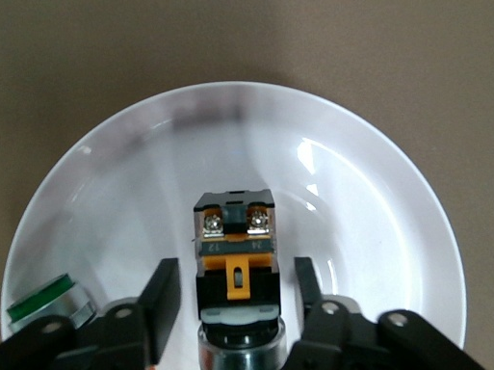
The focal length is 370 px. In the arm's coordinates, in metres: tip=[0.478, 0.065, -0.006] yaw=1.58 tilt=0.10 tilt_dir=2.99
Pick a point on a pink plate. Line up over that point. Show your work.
Pink plate: at (384, 197)
Spot straight below the gripper: (235, 276)
Error right in the image ≈ 0.063 m
Error up in the image ≈ 0.035 m
Image right, in the arm's axes = (cos(yaw), sin(yaw)) = (cos(1.58), sin(1.58)) = (-0.009, 1.000)
Image up, in the arm's axes = (-sin(yaw), cos(yaw)) = (-1.000, -0.009)
Move = error right × image right + error up × image up = 0.063 × (-0.009, 1.000) + 0.035 × (-1.000, -0.009) = (-0.036, 0.063) m
New position = tip + move = (0.478, 0.065) + (-0.036, 0.063) = (0.442, 0.128) m
Length of the move = √((-0.036)² + 0.063²) = 0.073 m
Already lined up (within 0.02 m)? 0.073 ≥ 0.02, so no
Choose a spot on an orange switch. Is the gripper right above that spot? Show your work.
Orange switch: at (235, 259)
Spot straight below the gripper: (235, 276)
Error right in the image ≈ 0.002 m
Error up in the image ≈ 0.020 m
Image right, in the arm's axes = (cos(yaw), sin(yaw)) = (cos(1.58), sin(1.58)) = (-0.009, 1.000)
Image up, in the arm's axes = (-sin(yaw), cos(yaw)) = (-1.000, -0.009)
Move = error right × image right + error up × image up = 0.002 × (-0.009, 1.000) + 0.020 × (-1.000, -0.009) = (-0.020, 0.002) m
New position = tip + move = (0.478, 0.065) + (-0.020, 0.002) = (0.458, 0.067) m
Length of the move = √((-0.020)² + 0.002²) = 0.02010 m
Lined up (within 0.02 m)? 0.02010 ≥ 0.02, so no
